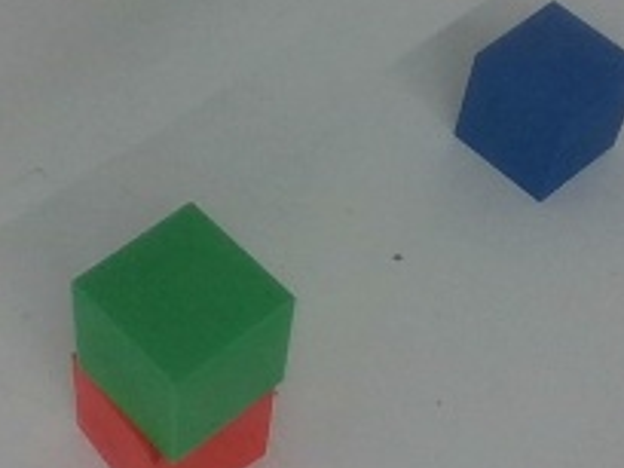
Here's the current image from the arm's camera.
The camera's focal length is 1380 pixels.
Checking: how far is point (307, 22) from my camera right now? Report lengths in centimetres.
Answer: 64 cm
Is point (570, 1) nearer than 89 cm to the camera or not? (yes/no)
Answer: Yes
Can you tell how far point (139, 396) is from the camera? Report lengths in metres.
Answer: 0.43 m
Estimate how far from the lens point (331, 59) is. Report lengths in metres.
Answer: 0.62 m
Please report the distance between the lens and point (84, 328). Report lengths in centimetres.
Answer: 44 cm
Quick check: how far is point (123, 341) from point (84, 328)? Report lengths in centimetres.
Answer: 3 cm
